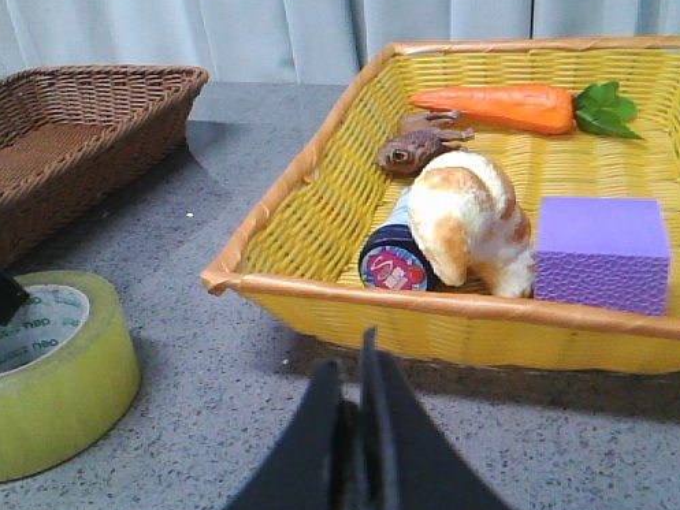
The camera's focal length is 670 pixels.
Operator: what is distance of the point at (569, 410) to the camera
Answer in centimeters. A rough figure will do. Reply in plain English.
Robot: The camera sees the point at (569, 410) at a depth of 33 cm.
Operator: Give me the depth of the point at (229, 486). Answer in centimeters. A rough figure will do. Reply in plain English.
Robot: Relative to the camera, the point at (229, 486) sits at a depth of 31 cm.
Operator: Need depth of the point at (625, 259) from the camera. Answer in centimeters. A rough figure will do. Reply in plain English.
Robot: The range from the camera to the point at (625, 259) is 32 cm.
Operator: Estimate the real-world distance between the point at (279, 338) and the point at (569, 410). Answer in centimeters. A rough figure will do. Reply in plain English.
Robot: The distance of the point at (279, 338) from the point at (569, 410) is about 16 cm.
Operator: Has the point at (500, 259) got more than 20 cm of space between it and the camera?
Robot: yes
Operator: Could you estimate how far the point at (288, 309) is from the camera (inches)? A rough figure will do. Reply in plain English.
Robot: In camera coordinates, the point at (288, 309) has a depth of 14 in.
